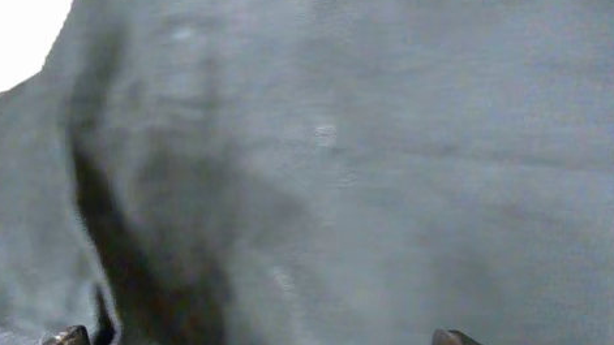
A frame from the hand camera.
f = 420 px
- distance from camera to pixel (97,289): 6.1 inches
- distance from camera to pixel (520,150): 6.5 inches
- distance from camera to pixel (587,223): 6.4 inches
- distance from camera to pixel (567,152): 6.5 inches
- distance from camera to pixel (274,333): 6.5 inches
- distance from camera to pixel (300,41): 6.6 inches
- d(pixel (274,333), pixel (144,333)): 2.0 inches
